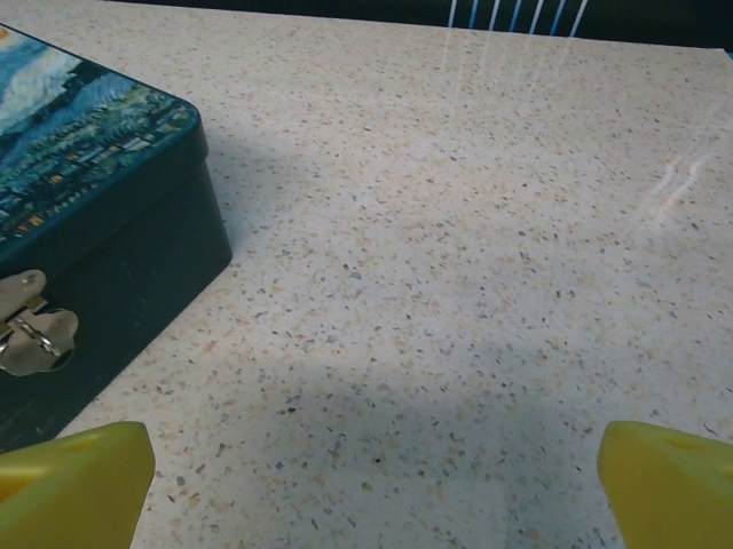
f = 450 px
Tell me if the tool tip is pointed at the metal hasp with no more than 2 inches of miss. Return a boolean.
Answer:
false
Gripper needs to face the box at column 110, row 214. What's the shift across and up/down? No need to be exact.
Answer:
left by 3 inches, up by 1 inch
